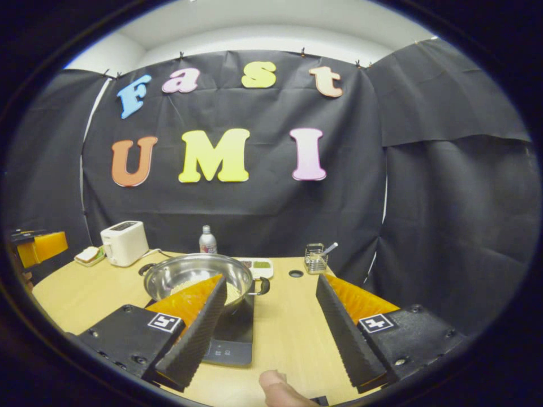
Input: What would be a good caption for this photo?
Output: A gripper reaches toward a metal pan on a table beneath colorful "Fast UMI" letters.
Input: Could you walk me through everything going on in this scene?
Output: A light wooden table stands in front of black cloth hung around the walls, with colorful letters spelling "Fast UMI" pinned up on it. On the table are a metal pan with black handles on a black cooktop, a white toaster-like appliance, a bottle and a small rack holding something. Two black gripper jaws with orange parts and printed markers reach in from the bottom, and a fingertip shows at the lower edge.
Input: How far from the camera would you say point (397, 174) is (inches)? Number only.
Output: 29.4
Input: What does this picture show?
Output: It shows a fisheye view from a black and orange gripper over a wooden table set with a pan on a cooktop and other kitchen items, in front of a black cloth backdrop with colorful letters.
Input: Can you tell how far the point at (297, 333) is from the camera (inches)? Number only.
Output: 12.0
